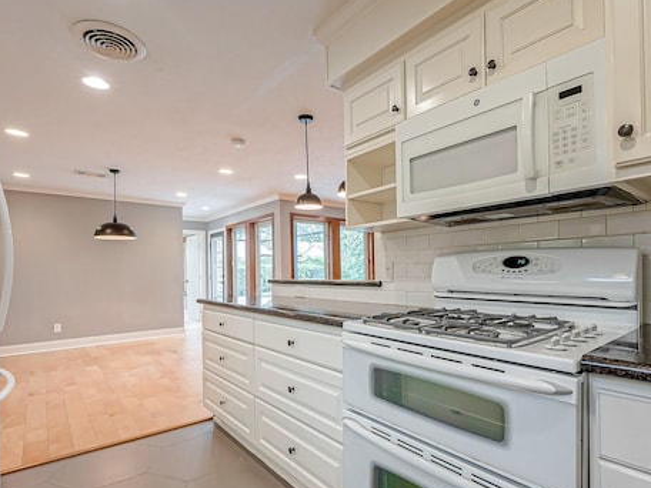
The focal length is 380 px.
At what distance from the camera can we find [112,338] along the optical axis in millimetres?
6226

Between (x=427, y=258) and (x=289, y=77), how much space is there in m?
1.48

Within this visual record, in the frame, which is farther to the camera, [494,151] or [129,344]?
[129,344]

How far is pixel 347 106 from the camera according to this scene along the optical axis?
2115mm

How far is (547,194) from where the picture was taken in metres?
1.26

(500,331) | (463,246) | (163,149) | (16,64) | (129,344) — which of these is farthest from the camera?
(129,344)

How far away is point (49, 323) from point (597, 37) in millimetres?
7043

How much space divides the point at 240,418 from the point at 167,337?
4785 mm

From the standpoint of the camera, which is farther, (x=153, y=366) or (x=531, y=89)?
(x=153, y=366)

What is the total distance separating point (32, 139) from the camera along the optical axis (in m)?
3.57

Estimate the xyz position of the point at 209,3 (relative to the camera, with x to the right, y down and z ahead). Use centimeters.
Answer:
(-54, -112, 177)

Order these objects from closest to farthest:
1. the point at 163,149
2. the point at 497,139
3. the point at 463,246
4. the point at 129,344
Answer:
the point at 497,139, the point at 463,246, the point at 163,149, the point at 129,344

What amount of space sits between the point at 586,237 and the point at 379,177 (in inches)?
44.6

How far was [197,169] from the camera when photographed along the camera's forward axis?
4708mm

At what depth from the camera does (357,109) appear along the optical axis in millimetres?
2034

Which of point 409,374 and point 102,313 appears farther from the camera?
point 102,313

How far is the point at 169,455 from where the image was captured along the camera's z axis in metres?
2.41

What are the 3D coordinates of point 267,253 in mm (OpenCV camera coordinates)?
(-1065, 171, 7082)

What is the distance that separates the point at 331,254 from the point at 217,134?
4.02m

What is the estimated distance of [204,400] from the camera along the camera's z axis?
2899 millimetres

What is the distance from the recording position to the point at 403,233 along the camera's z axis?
86.4 inches

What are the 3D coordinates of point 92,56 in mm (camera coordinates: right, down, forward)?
(-1341, -1082, 2205)

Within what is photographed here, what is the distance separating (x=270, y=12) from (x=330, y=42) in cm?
35
